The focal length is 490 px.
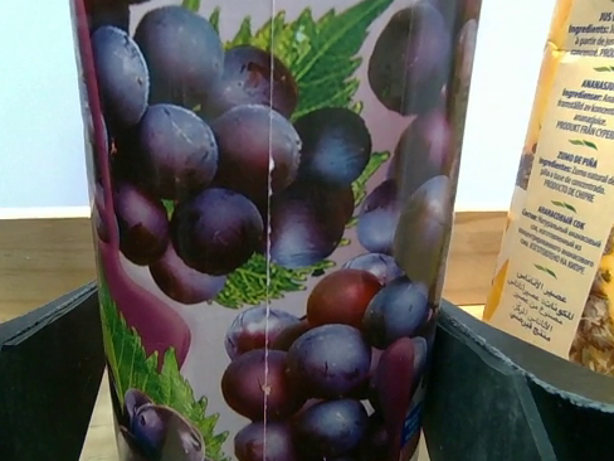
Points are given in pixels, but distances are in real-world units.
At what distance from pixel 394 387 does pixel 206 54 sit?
0.070 metres

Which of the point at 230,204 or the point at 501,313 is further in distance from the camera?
the point at 501,313

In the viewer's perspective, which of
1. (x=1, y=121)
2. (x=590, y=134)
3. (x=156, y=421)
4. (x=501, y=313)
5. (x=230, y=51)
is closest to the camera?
(x=230, y=51)

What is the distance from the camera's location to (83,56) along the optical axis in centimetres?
7.4

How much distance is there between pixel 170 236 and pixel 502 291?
0.142 meters

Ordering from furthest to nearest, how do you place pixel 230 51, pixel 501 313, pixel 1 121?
pixel 1 121, pixel 501 313, pixel 230 51

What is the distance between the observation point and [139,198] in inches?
3.02

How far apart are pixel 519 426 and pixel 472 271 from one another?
17.2 centimetres

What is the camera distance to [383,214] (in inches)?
3.21

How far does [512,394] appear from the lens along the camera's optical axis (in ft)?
0.268

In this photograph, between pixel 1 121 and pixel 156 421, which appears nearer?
pixel 156 421

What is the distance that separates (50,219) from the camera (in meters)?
0.202

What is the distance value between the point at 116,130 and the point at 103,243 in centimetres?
2.2

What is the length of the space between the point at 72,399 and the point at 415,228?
91 millimetres

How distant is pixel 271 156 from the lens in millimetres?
73

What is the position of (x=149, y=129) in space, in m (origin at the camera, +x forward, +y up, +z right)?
(0.072, 0.015, -0.024)

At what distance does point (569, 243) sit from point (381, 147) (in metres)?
0.106

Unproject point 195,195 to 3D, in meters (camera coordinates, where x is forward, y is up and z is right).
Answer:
(0.075, 0.005, -0.017)

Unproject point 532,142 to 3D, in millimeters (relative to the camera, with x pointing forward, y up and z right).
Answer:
(166, 29, 74)

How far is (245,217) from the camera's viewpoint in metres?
0.076

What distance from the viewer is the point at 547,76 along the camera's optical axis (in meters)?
0.157

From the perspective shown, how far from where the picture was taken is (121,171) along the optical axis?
0.076 metres

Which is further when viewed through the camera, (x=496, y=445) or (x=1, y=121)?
(x=1, y=121)
